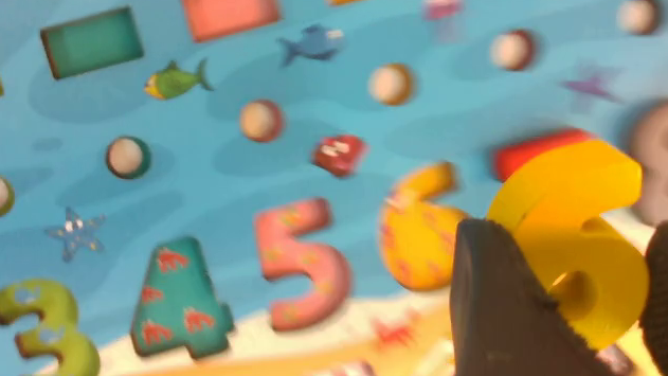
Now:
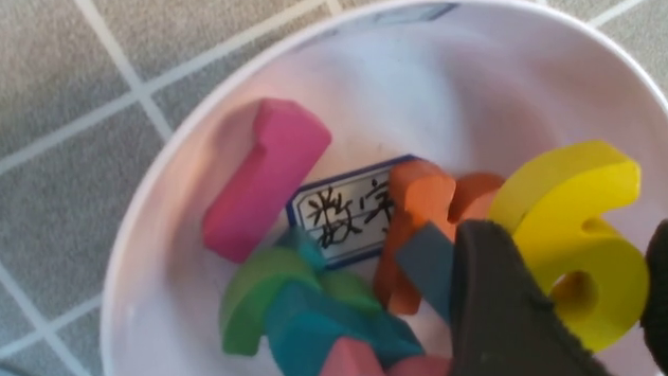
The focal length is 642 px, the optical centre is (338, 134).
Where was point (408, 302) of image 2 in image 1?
out of view
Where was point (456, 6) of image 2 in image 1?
out of view
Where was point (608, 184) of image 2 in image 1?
moved
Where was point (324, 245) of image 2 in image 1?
out of view
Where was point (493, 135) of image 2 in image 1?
out of view
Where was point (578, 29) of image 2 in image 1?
out of view
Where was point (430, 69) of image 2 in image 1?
out of view
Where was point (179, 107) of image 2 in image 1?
out of view
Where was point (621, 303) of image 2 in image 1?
moved
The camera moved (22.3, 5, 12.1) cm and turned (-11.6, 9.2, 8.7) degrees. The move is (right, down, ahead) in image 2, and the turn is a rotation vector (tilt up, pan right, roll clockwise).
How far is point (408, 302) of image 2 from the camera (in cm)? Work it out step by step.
Same point in image 1: out of view, so can't triangulate
Estimated depth ≈ 16.0 cm
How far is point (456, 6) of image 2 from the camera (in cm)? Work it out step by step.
Same point in image 1: out of view, so can't triangulate
Estimated depth ≈ 11.1 cm
